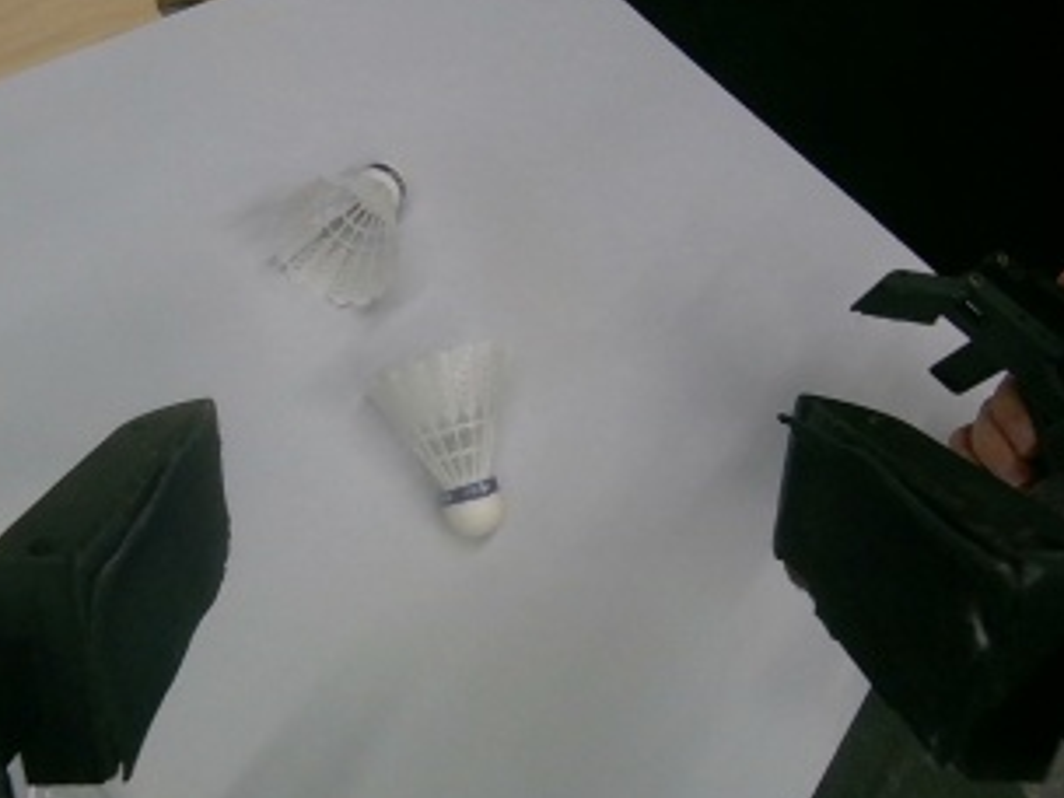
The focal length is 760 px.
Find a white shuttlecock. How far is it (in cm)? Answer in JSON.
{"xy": [337, 260], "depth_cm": 37.4}
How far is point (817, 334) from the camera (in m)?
0.442
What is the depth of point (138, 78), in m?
0.389
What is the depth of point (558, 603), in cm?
33.4
